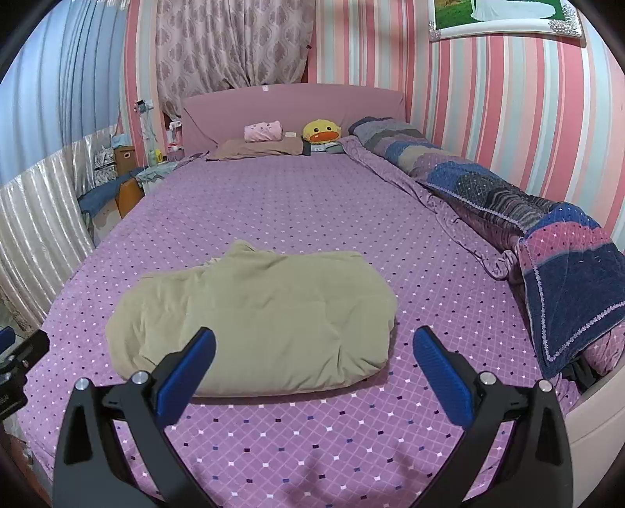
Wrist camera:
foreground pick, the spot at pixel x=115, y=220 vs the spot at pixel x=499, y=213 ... the spot at pixel x=499, y=213
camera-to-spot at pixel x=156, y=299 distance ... 35.1 centimetres
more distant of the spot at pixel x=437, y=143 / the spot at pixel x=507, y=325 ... the spot at pixel x=437, y=143
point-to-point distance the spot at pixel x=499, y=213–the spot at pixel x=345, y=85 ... 175.4 centimetres
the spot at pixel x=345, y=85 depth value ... 168.0 centimetres
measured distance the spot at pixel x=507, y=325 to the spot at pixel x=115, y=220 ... 252.9 centimetres
